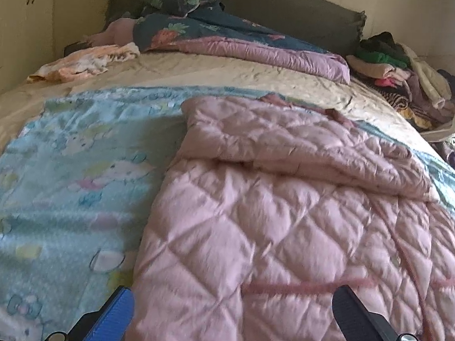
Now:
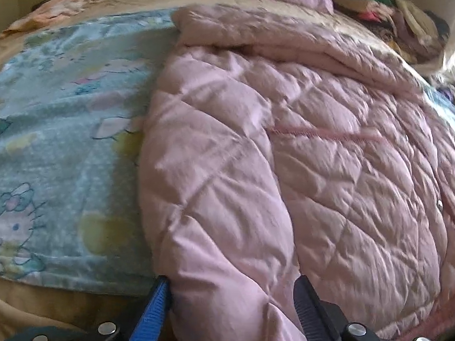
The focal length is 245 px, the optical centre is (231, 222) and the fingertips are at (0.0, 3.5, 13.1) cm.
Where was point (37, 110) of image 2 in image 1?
[43, 218]
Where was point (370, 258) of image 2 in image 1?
out of view
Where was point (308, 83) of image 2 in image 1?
[302, 211]
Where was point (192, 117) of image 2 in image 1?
[172, 276]
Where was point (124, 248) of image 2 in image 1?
out of view
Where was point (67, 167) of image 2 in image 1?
[68, 294]
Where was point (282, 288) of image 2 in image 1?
out of view
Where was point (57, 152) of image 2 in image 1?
[60, 274]
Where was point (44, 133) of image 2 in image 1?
[48, 249]
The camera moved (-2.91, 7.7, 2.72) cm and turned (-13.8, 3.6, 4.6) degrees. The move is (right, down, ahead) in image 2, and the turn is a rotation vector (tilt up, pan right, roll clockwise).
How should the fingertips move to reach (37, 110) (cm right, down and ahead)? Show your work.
In image 1: (43, 218)
Lens distortion: too large to triangulate
Depth by eye ≈ 18.1 cm
Right of the camera ≈ -21.0 cm
Down from the camera ≈ -12.1 cm
From the fingertips = (right, down, depth) - fingertips = (-21.0, -12.1, 18.1) - (0.0, 3.5, 13.1) = (-21.0, -15.6, 5.0) cm
Is that point where the fingertips would close? no
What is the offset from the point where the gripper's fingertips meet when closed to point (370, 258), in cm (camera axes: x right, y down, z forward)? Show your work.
In image 1: out of view, so can't triangulate
Depth by eye ≈ 14.3 cm
Right of the camera ≈ 9.3 cm
Down from the camera ≈ 2.4 cm
From the fingertips = (right, down, depth) - fingertips = (9.3, 2.4, 14.3) - (0.0, 3.5, 13.1) = (9.3, -1.1, 1.2) cm
Is that point where the fingertips would close? no
